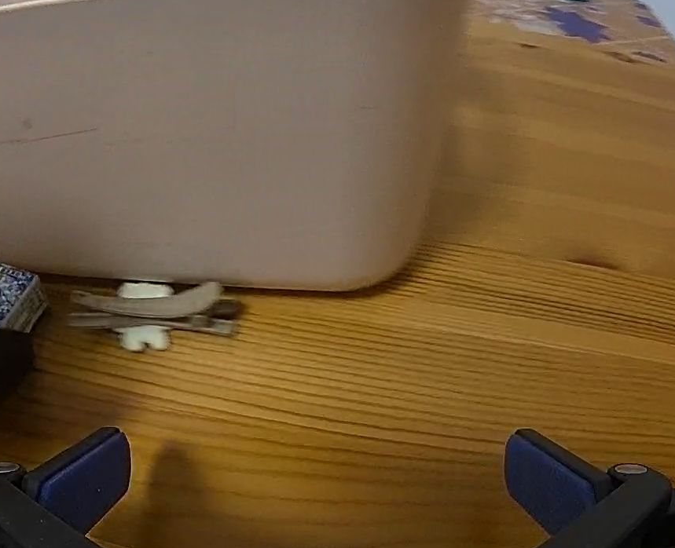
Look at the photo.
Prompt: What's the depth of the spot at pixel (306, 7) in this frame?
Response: 12 centimeters

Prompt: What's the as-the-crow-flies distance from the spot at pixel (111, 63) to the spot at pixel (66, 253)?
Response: 8 centimeters

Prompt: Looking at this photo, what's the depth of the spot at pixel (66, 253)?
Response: 19 centimeters

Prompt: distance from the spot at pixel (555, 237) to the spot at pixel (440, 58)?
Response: 13 centimeters

